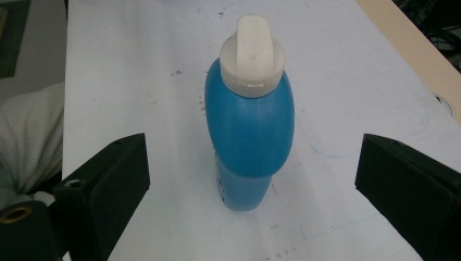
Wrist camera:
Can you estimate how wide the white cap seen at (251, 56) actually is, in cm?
Approx. 3.1 cm
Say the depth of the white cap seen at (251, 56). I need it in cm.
Approx. 10.7 cm
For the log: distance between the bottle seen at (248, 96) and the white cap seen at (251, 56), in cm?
Approx. 2.1 cm
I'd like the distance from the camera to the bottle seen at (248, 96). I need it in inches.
Approx. 4.7 in
